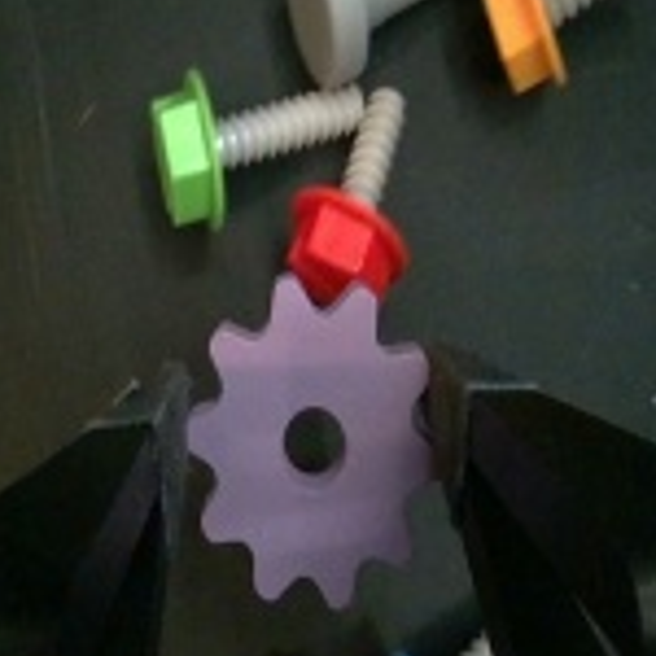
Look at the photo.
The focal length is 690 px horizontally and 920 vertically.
1. How far would I have to move to get from the spot at (15, 72) to the spot at (238, 124) in a straight line (mm)?
approx. 73 mm
2. Estimate the true distance between the spot at (400, 623) and the spot at (198, 260). [mm]
approx. 101 mm
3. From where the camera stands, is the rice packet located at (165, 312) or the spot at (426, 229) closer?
no rice packet in this image
4. Point to the purple gear.
(273, 500)
